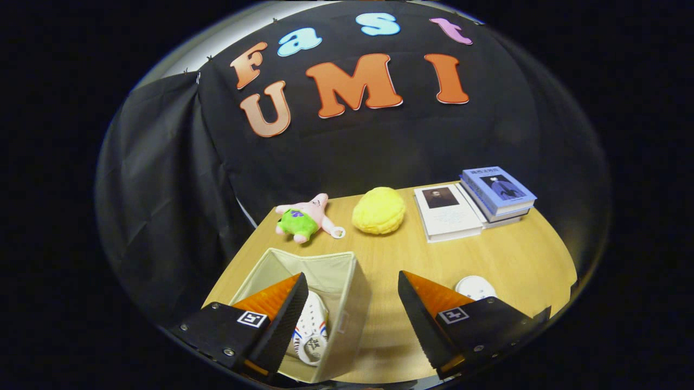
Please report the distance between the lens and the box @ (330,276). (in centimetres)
29.4 centimetres
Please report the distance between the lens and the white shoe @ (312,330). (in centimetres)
25.1 centimetres
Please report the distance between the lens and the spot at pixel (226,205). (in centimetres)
86.1 centimetres
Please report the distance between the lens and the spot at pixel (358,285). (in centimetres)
25.2 centimetres
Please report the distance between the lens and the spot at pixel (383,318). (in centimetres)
27.1 centimetres
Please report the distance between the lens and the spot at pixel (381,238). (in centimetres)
49.9 centimetres
